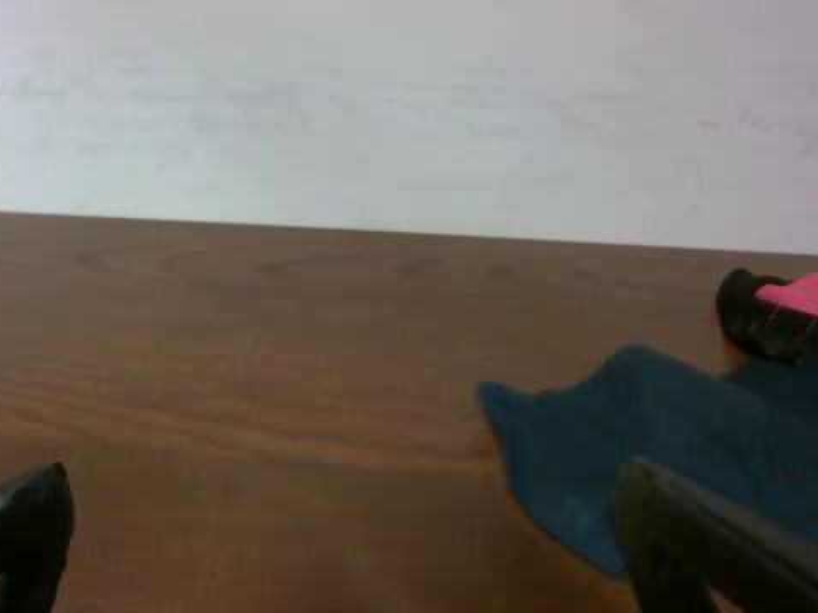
Measured against the claw, the navy cloth seen at 760,431 lies right.
The fingertips would draw even with the navy cloth seen at 760,431 after a forward move of 0.172 m.
